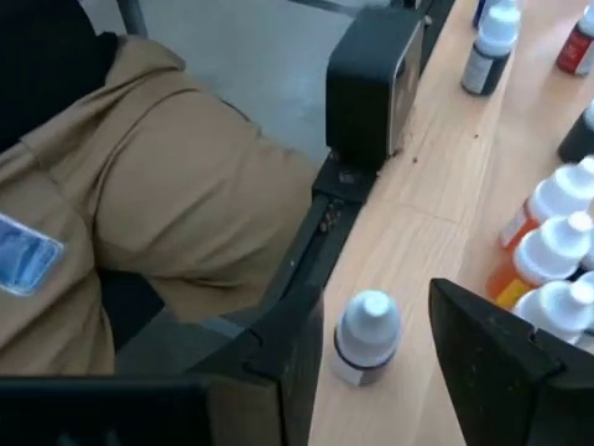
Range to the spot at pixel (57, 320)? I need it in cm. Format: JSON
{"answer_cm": 40.7}

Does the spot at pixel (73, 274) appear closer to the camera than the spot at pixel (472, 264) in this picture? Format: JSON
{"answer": false}

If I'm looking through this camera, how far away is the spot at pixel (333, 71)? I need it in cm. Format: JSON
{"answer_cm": 14.2}

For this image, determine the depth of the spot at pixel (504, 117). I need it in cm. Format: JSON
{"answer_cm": 19.1}

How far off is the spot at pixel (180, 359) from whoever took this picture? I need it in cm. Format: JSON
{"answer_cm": 79.2}

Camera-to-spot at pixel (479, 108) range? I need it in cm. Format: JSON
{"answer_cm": 19.5}

